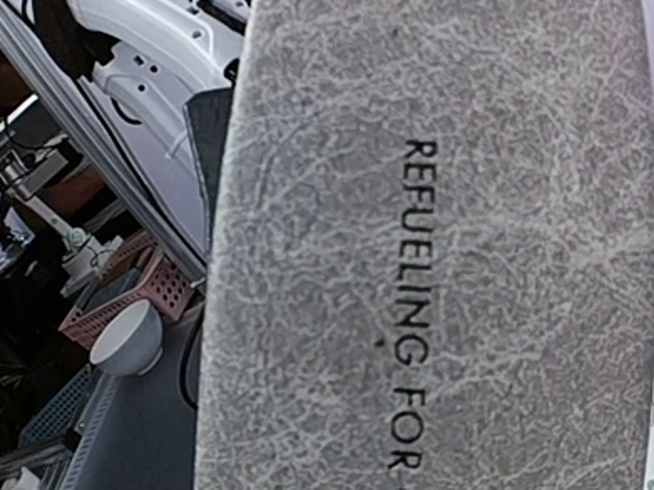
- I want the one farther from the camera, point x=280, y=387 or point x=191, y=480.
- point x=191, y=480
- What distance separates point x=280, y=226 from the camera, in centimeters? Roughly is fine.
- 8 cm
- Camera distance of point x=546, y=84, in centimeters? Roughly is fine.
- 8 cm
